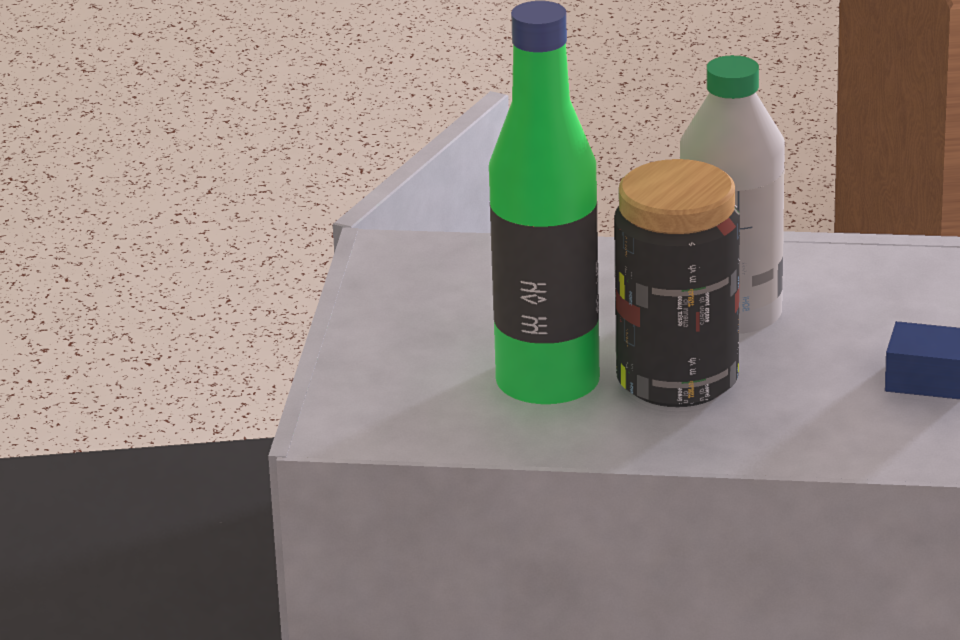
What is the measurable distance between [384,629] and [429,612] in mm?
30

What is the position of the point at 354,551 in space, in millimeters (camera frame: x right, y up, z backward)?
(-71, -130, -1951)

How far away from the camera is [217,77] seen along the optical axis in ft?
15.835

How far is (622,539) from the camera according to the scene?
6.315 ft

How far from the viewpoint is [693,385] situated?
6.393 ft

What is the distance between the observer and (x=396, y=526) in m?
1.939

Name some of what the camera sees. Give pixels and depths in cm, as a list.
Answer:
- bottle (544, 224): 191.1 cm

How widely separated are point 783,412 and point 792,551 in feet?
0.279

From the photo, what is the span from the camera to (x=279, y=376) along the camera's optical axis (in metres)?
4.118

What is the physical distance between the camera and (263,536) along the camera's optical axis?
2361 mm

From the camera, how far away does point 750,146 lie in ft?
6.484

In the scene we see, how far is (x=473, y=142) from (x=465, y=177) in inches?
0.93

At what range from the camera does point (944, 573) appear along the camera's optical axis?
191.0cm

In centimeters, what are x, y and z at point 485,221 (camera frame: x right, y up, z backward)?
(0.4, 6.6, -232.6)

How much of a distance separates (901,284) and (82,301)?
2336 mm
